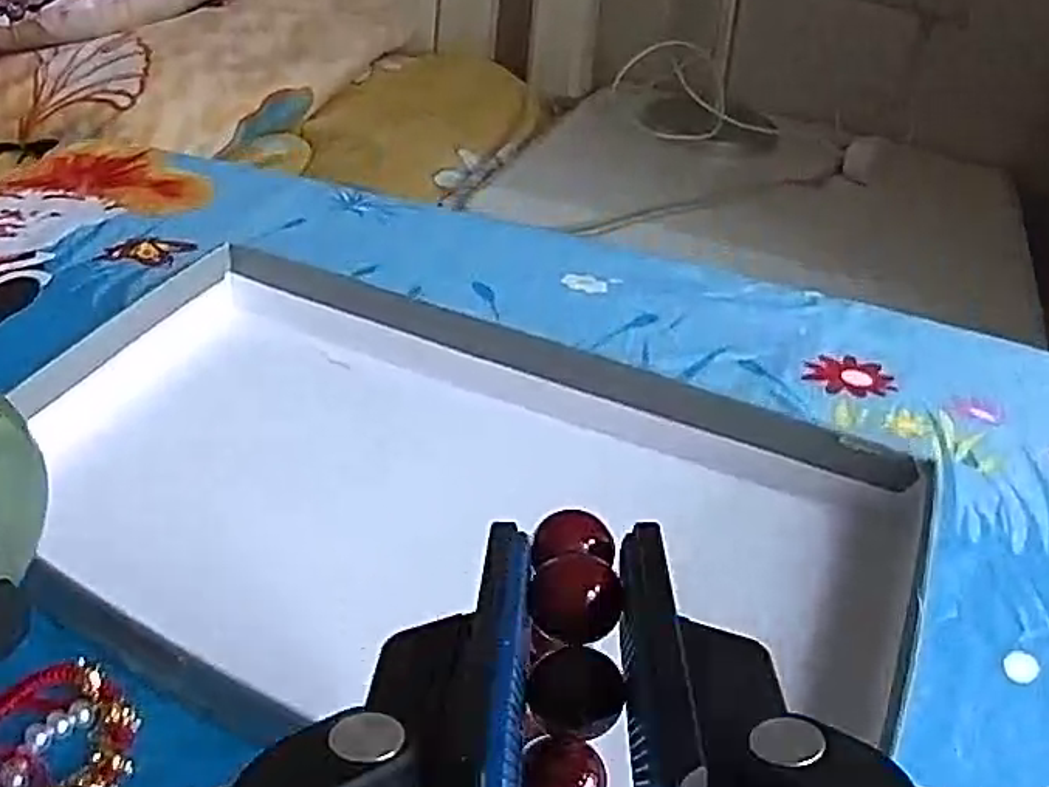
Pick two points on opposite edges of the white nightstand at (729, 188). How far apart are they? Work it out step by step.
True size: about 51.3 cm
Opposite edges: (535, 142), (1031, 260)
Apparent size = sqrt((1031 - 535)^2 + (260 - 142)^2) = 510 px
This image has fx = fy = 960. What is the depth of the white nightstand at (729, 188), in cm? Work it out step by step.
Distance from the camera = focal length * true size / apparent size = 960 * 51.3 / 510 = 96.6 cm
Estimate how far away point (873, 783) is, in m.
0.07
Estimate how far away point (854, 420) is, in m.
0.37
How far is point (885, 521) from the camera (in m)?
0.31
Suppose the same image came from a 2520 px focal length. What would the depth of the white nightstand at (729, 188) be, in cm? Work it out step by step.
Distance from the camera = focal length * true size / apparent size = 2520 * 51.3 / 510 = 253.5 cm
